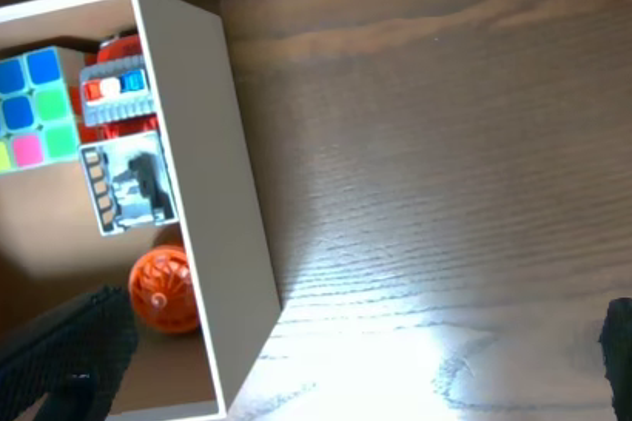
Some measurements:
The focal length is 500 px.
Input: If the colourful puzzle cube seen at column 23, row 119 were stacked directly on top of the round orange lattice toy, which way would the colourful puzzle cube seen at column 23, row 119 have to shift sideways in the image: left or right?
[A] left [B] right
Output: B
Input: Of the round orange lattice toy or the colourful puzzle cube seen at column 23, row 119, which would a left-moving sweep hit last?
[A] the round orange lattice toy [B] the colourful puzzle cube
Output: B
